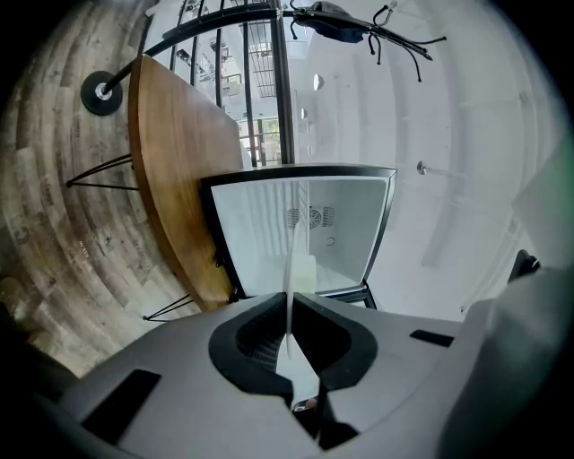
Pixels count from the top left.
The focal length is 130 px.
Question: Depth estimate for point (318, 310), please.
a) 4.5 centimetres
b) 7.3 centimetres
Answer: b

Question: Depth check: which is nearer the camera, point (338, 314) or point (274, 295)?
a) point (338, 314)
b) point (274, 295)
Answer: a

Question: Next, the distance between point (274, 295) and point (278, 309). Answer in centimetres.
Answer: 1.2 centimetres

